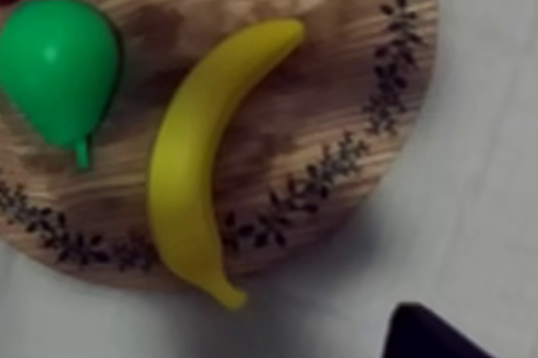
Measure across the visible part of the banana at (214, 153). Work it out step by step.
Actual span ~ 12.7 cm
Endpoints: (187, 281), (242, 30)
Apparent span = sqrt((242 - 187)**2 + (281 - 30)**2) = 257 px
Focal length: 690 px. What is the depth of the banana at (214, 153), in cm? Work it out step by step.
Distance = focal length * actual span / apparent span = 690 * 12.7 / 257 = 34.1 cm
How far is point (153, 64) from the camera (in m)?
0.37
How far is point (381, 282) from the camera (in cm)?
36.0
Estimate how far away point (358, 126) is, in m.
0.35
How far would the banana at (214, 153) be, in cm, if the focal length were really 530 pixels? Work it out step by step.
Distance = focal length * actual span / apparent span = 530 * 12.7 / 257 = 26.2 cm
